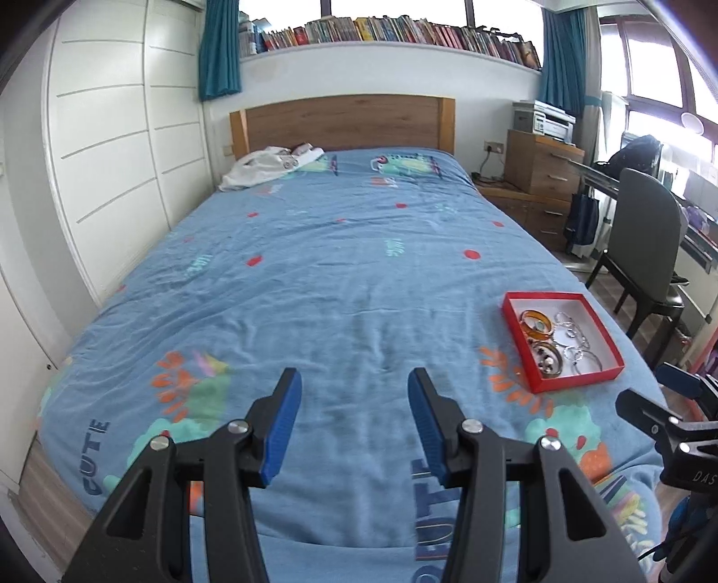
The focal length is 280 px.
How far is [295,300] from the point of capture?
0.518 meters

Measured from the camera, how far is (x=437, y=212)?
0.891 m

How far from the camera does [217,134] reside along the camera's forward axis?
1619 mm

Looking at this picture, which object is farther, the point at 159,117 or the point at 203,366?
the point at 159,117

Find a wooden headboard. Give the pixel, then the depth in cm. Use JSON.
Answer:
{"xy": [346, 121], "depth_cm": 155.5}

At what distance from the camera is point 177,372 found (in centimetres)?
39.2

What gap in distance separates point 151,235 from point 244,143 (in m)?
0.952

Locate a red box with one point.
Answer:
(600, 330)

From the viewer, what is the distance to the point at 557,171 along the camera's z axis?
134.1cm

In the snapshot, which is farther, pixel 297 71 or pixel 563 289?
pixel 297 71

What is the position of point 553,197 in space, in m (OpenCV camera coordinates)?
(1.374, -0.734, 1.456)

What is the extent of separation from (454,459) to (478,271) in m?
0.589

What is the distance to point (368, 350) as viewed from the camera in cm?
42.3

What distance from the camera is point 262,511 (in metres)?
0.234

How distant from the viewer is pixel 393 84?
1422 millimetres

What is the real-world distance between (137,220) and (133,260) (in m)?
0.209

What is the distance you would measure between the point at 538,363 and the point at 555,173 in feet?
5.703

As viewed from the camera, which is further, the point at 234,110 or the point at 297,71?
the point at 234,110

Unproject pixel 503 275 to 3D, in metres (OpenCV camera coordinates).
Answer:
(0.339, -0.062, 0.568)
